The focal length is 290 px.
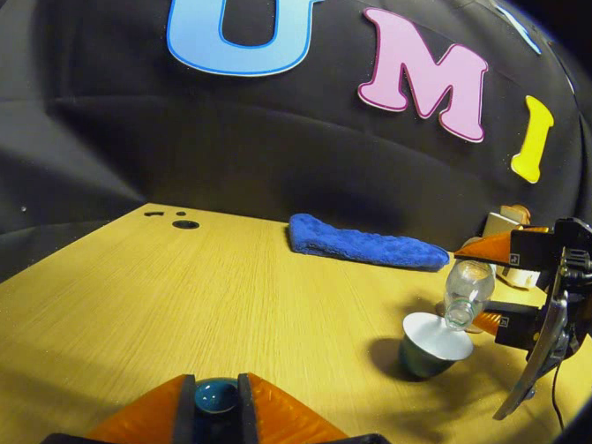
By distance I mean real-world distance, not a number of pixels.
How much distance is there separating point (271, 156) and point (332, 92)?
205 mm

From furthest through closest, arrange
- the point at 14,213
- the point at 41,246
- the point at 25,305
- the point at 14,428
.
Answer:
the point at 41,246 → the point at 14,213 → the point at 25,305 → the point at 14,428

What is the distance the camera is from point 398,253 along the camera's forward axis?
1.782 ft

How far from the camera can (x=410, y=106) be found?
53.9 centimetres

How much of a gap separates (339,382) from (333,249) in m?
0.319

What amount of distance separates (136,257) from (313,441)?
362 mm

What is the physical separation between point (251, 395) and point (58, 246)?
68.9cm

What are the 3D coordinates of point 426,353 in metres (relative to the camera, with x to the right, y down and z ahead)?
(0.121, 0.116, 0.199)

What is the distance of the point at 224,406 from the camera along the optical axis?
0.101m

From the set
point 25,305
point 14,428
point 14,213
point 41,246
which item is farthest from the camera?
point 41,246

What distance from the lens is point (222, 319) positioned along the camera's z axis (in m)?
0.252

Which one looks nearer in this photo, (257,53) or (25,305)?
(25,305)

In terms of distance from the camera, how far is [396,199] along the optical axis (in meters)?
0.636

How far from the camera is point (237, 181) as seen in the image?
60.3 cm

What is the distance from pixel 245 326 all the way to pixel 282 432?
184 millimetres

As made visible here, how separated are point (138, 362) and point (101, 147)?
58.1cm

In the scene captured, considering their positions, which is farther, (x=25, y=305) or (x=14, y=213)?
(x=14, y=213)

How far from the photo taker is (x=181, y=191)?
607 millimetres

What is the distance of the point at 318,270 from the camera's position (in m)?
0.440

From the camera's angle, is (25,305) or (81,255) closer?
(25,305)

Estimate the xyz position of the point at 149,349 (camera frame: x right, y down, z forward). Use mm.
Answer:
(-112, 116, 181)

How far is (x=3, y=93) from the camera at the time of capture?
0.306m

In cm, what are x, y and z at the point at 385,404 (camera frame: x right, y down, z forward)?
(8.8, 15.9, 17.9)
